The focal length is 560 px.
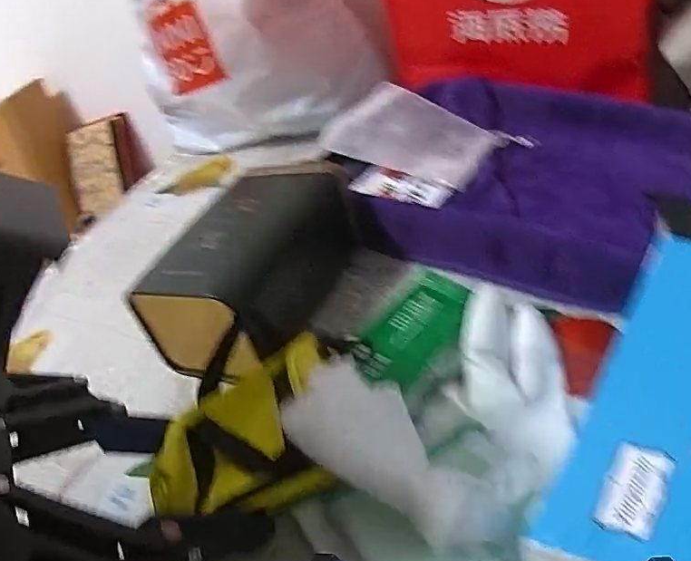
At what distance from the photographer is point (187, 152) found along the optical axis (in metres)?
0.613

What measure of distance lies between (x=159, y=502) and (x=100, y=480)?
0.078 meters

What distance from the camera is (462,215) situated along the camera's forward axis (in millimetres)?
293

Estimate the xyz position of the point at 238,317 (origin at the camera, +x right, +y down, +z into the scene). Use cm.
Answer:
(-4.9, 1.5, 25.3)

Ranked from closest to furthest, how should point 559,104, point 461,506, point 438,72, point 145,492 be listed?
point 461,506
point 145,492
point 559,104
point 438,72

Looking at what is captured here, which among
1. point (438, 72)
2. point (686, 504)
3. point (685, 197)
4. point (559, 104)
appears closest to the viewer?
point (686, 504)

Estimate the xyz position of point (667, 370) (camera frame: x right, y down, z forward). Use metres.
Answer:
(0.101, 0.025, 0.154)

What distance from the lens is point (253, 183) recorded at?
1.085 ft

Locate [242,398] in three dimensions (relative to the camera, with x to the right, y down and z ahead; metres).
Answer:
(-0.045, 0.048, 0.234)

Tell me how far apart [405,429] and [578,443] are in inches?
2.52

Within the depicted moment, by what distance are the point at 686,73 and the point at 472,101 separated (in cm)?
18.0

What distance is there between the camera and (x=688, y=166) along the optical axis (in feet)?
1.140

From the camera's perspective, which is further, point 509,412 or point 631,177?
point 631,177

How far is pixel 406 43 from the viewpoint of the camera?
0.486 metres

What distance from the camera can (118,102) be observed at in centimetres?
86.9

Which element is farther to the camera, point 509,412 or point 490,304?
point 490,304

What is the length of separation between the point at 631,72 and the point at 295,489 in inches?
15.82

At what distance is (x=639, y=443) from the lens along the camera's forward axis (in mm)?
136

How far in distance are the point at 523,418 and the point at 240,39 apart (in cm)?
39.9

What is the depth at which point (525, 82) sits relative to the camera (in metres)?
0.446

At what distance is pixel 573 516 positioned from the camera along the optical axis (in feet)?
0.420

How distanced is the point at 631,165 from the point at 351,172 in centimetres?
20.1

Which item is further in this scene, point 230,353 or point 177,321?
point 177,321
